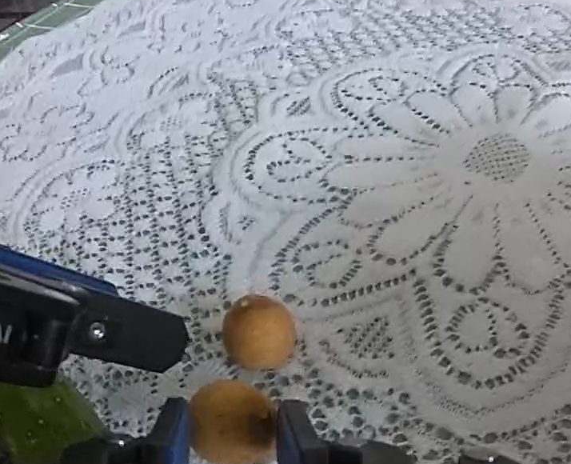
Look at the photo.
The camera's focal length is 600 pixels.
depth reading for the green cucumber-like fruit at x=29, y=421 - 152 mm
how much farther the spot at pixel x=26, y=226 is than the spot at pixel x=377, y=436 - 114 mm
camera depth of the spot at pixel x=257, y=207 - 263 mm
